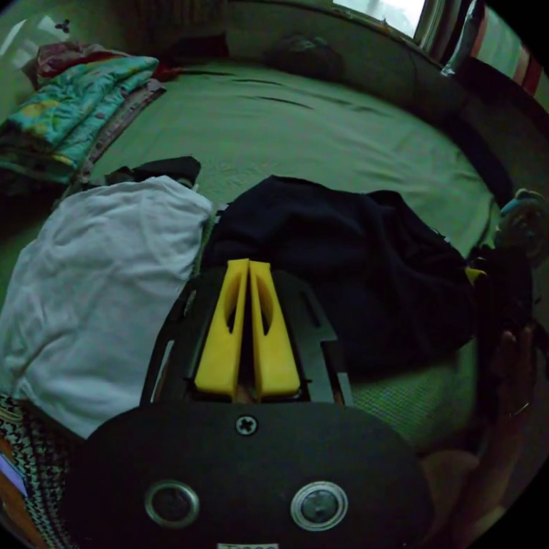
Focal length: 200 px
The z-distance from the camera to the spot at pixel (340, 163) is three hundred eighty millimetres.
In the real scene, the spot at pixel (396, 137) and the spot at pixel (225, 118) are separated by five hundred eighty-seven millimetres, point to point.
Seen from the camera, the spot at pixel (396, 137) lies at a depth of five hundred forty-nine millimetres.
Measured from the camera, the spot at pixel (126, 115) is three hundred thirty-three millimetres away.
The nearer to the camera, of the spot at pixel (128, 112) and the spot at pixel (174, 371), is the spot at pixel (174, 371).
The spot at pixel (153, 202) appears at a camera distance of two hundred ten millimetres.
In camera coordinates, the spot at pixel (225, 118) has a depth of three hundred ninety-six millimetres.
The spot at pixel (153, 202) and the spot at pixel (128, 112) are four hundred forty-one millimetres apart.
